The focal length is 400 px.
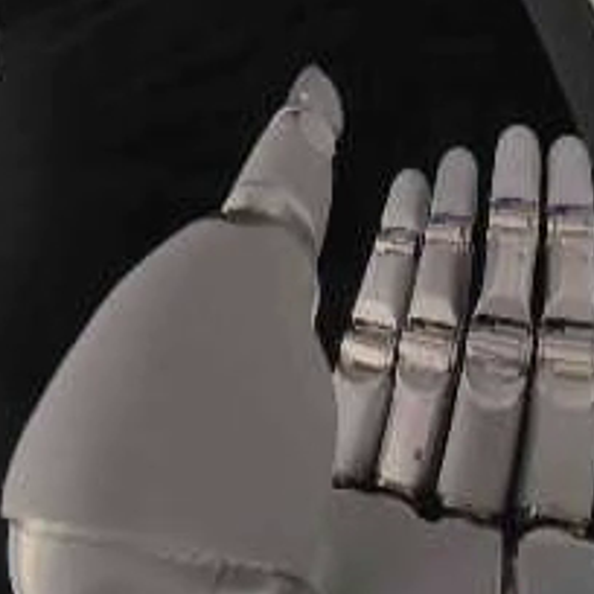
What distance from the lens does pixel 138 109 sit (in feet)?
2.81

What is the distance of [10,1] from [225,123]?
55.94 inches

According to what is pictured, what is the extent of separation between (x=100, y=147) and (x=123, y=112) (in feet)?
0.30

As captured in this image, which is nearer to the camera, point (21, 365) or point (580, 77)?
point (580, 77)

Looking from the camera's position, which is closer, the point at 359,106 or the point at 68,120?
the point at 359,106

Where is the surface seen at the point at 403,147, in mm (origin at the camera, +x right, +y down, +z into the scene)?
(175, -195, 617)

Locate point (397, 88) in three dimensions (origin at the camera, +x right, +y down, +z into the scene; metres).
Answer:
(0.180, -0.294, 0.649)

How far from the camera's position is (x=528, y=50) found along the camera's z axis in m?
0.54

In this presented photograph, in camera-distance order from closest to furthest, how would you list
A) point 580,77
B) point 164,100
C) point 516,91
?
point 580,77, point 516,91, point 164,100

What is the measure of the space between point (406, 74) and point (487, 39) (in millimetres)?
164

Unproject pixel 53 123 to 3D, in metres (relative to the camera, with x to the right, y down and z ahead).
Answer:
(-0.710, -0.394, 0.976)

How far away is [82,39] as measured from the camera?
39.96 inches

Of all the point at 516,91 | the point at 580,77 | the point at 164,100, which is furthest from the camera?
the point at 164,100

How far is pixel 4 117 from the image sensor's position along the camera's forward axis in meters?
1.11

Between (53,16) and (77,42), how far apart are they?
0.28 m

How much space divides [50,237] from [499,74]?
3.385 feet

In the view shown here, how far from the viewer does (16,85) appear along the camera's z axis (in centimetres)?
112.2

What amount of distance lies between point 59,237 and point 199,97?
448mm

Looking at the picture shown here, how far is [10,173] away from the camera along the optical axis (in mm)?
1016

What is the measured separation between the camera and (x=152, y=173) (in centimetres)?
80.1

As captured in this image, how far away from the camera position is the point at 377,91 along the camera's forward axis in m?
0.66

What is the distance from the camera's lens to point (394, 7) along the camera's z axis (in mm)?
685

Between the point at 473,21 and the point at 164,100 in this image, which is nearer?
the point at 473,21
